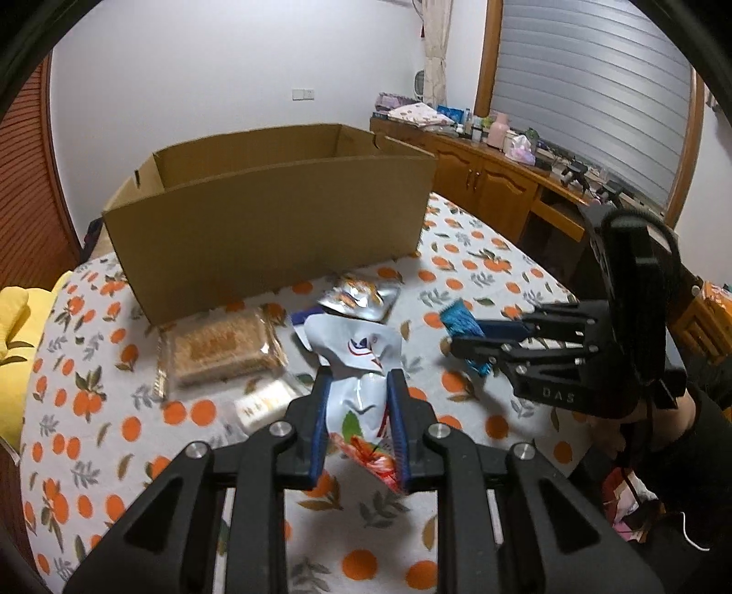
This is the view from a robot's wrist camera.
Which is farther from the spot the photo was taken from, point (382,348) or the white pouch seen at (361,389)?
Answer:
point (382,348)
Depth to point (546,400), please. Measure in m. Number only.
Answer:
0.130
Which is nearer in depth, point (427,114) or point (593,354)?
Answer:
point (593,354)
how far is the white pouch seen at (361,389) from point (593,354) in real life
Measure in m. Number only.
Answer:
0.147
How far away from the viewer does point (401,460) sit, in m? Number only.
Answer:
0.074
